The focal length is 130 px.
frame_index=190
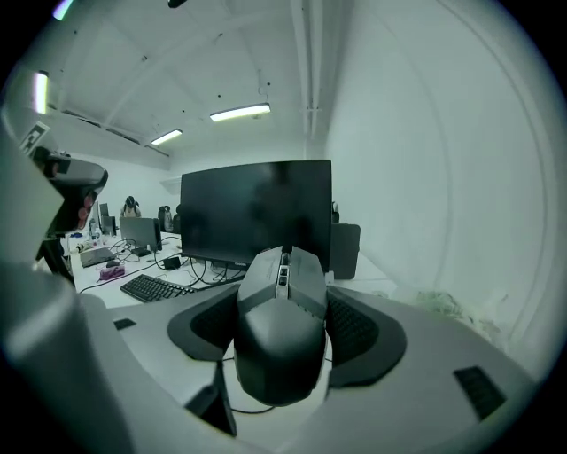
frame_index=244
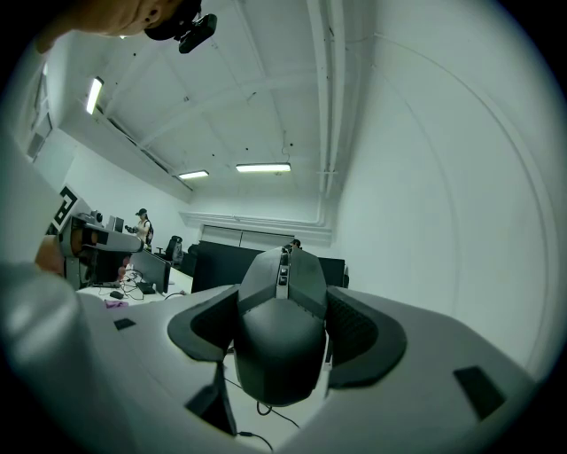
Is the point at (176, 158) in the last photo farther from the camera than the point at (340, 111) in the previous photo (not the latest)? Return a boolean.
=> true
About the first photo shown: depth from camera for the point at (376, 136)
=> 66.9 cm
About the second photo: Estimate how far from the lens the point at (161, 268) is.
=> 72.9 cm
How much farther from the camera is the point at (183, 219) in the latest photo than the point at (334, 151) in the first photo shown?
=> 266.1 cm
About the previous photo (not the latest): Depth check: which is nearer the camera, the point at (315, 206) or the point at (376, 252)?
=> the point at (315, 206)
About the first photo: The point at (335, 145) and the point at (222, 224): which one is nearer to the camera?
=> the point at (222, 224)
